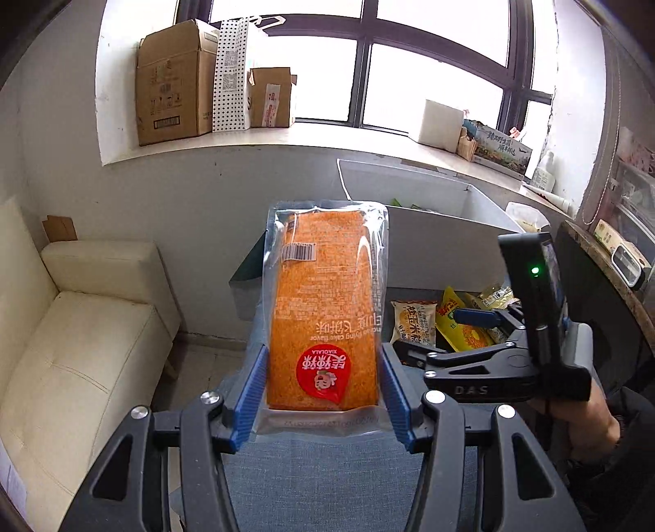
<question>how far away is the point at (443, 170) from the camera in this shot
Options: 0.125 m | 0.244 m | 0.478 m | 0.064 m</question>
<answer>0.478 m</answer>
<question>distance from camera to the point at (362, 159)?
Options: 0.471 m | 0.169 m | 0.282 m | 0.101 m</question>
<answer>0.471 m</answer>
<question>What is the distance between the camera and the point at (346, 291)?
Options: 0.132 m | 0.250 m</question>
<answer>0.132 m</answer>
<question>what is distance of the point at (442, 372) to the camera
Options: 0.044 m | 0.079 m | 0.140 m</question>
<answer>0.140 m</answer>
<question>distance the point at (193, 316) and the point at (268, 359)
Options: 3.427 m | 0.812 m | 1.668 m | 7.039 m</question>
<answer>0.812 m</answer>
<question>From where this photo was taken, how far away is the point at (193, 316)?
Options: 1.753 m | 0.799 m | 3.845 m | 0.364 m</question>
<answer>0.799 m</answer>
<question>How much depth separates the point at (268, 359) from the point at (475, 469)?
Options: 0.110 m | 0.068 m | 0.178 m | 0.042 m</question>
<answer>0.042 m</answer>
